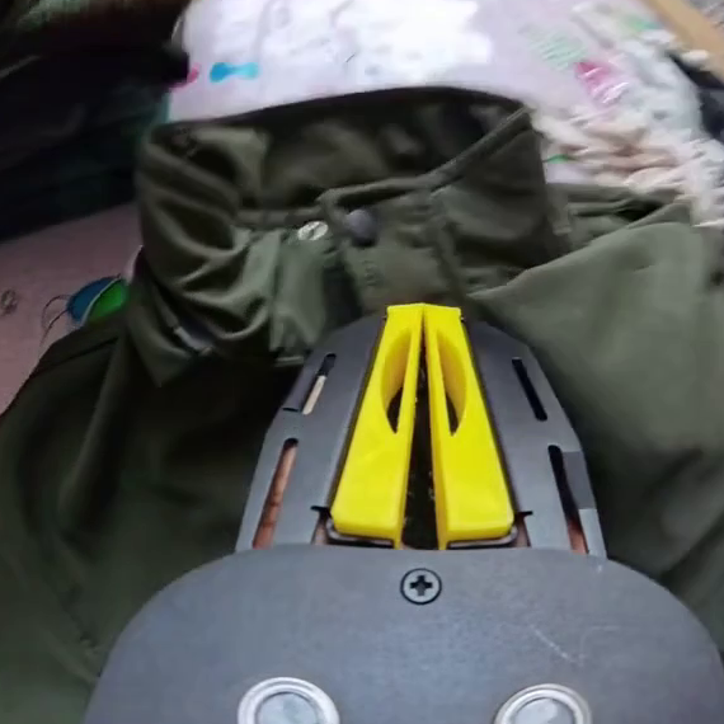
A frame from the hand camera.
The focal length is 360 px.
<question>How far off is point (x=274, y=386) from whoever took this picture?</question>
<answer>180 millimetres</answer>
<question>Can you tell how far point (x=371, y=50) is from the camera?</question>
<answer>291 millimetres</answer>
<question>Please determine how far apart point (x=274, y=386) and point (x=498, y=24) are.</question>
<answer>562 millimetres</answer>
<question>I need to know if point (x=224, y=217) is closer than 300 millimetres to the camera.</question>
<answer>yes</answer>
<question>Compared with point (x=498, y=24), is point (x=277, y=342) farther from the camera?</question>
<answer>no</answer>
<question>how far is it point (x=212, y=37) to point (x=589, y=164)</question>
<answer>440 millimetres</answer>
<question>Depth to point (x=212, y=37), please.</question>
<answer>278 millimetres</answer>
